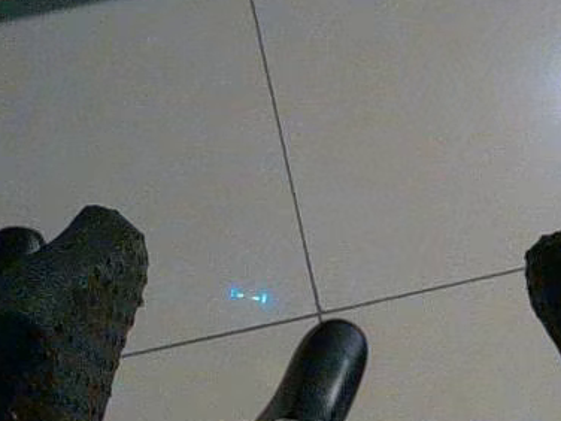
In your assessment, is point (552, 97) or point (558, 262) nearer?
point (558, 262)

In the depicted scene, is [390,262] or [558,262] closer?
[558,262]

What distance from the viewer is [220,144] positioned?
0.620 metres

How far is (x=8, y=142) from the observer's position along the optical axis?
2.056ft

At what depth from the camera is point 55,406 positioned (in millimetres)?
71

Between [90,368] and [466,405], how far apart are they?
0.582m

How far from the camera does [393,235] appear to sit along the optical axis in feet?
1.985

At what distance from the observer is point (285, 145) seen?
61.6 centimetres

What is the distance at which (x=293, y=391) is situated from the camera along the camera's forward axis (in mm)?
602

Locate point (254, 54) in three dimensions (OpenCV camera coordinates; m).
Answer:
(-0.027, -0.163, 0.622)

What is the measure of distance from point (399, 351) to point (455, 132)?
0.756 ft

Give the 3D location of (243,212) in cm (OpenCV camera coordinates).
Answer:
(-3.7, 0.2, 61.4)

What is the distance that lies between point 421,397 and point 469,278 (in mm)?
129

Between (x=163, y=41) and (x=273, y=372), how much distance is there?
35.8 centimetres

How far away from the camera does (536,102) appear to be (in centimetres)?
61.3

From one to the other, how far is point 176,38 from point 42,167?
0.193 metres

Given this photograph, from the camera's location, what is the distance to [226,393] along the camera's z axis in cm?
60.8

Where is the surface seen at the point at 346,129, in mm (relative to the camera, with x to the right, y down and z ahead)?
(68, -84, 614)

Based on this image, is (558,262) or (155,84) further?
(155,84)

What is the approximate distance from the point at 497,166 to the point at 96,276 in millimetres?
582

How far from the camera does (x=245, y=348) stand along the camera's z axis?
1.997ft
